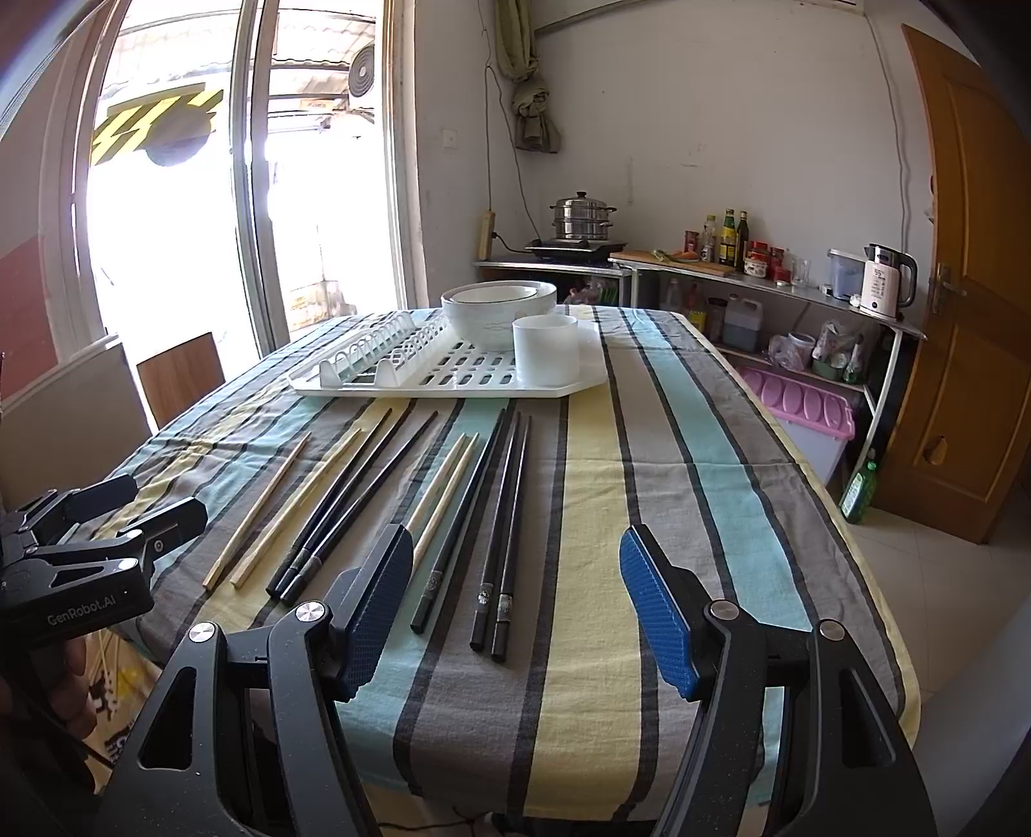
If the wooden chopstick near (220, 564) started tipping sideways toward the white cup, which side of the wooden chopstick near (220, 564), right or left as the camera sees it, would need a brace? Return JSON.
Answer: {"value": "right"}
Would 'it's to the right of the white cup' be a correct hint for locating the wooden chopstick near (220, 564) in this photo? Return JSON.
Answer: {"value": "no"}
